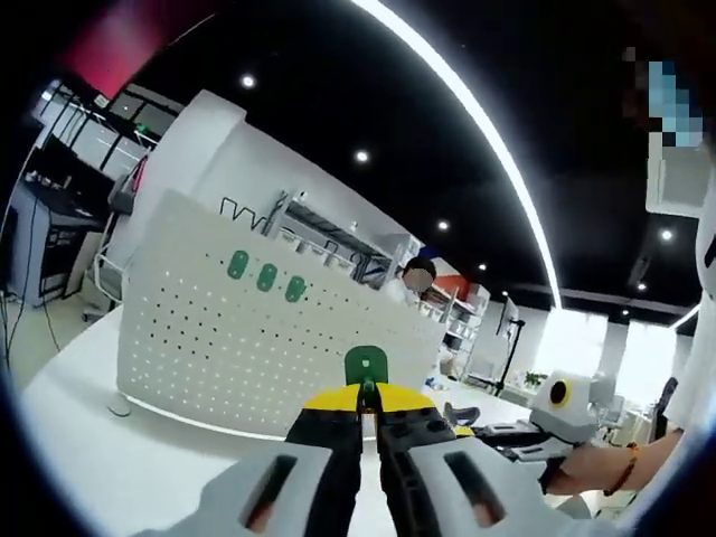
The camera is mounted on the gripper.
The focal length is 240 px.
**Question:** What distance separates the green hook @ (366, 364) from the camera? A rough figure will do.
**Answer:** 0.13 m.

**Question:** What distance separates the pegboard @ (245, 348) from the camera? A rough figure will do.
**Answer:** 0.34 m.

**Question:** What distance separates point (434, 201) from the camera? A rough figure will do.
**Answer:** 3.33 m.

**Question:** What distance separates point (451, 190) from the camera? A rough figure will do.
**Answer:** 2.96 m.

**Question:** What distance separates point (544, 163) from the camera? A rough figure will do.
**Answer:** 1.74 m.

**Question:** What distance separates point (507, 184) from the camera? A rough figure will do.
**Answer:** 2.35 m.

